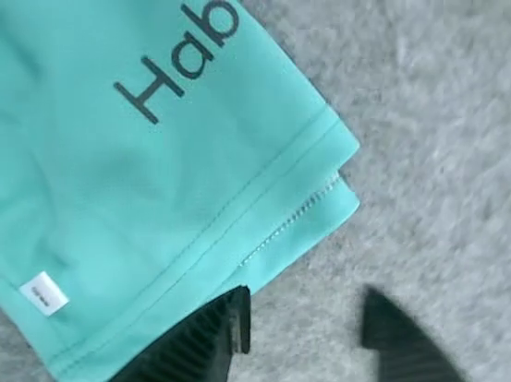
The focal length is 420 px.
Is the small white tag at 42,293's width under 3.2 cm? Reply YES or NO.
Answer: YES.
